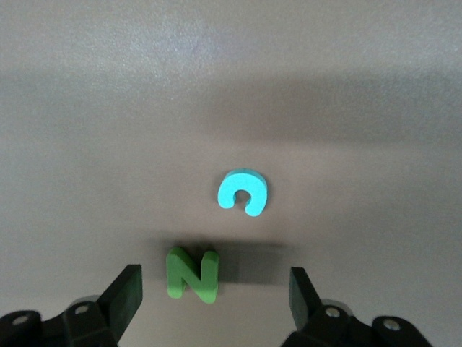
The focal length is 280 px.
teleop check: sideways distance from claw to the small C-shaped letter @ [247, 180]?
Right: 1.8 cm
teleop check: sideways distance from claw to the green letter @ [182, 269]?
Left: 1.9 cm
